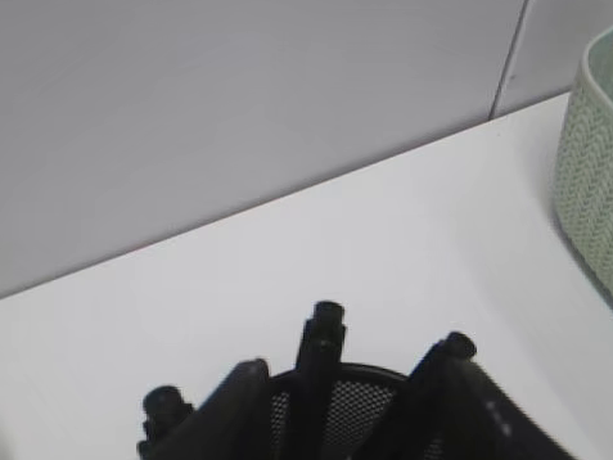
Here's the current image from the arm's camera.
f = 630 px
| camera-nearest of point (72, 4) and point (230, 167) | Point (72, 4). |
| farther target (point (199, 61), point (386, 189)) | Point (386, 189). |
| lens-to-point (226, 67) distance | 10 inches. |
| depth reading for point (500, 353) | 11 inches. |
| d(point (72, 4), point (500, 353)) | 8 inches. |
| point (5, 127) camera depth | 9 inches. |
